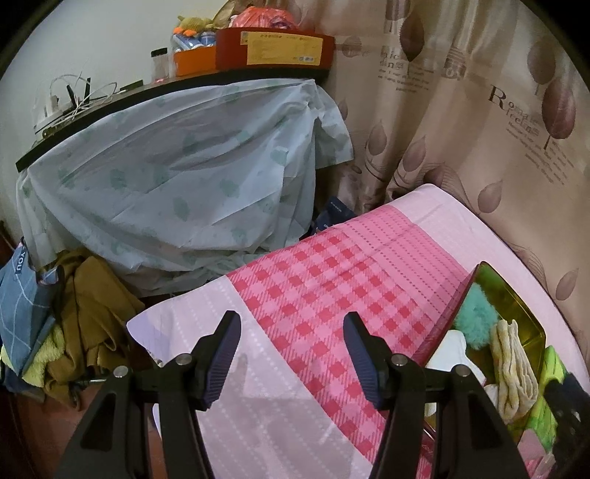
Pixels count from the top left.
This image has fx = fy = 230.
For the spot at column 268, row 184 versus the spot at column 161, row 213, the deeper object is the spot at column 268, row 184.
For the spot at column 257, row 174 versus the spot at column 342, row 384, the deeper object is the spot at column 257, row 174.
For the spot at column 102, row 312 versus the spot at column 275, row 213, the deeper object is the spot at column 275, row 213.
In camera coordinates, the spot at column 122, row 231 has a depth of 18.7 inches.
